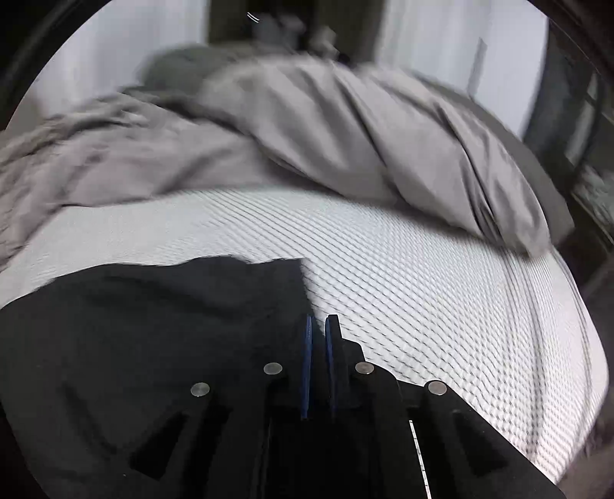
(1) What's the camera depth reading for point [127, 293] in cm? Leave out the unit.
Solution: 18.0
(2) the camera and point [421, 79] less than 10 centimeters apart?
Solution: No
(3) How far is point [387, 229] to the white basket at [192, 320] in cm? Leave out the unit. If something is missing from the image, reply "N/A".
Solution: N/A
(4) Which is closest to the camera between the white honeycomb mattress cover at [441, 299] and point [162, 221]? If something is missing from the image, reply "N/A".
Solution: white honeycomb mattress cover at [441, 299]
